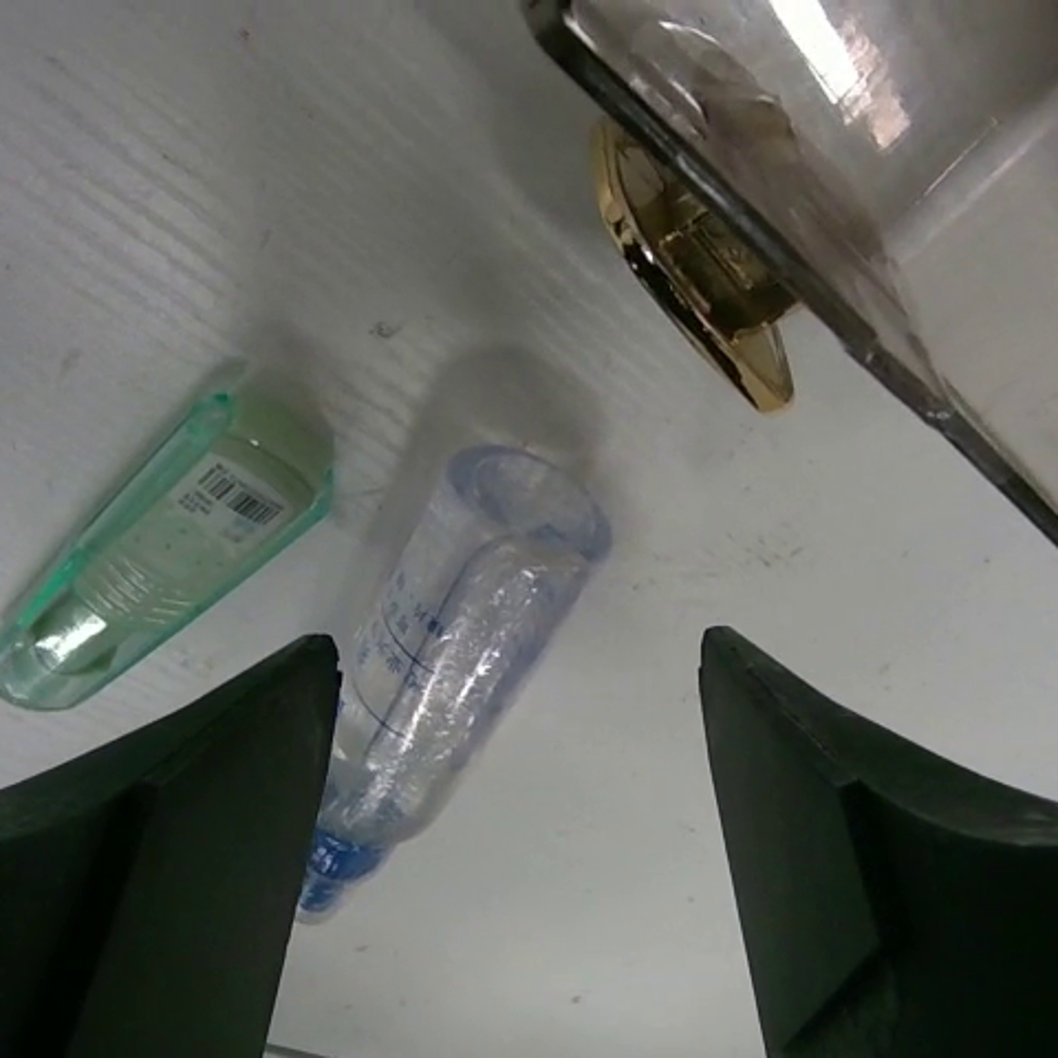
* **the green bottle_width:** 24 millimetres
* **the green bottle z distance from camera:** 140 millimetres
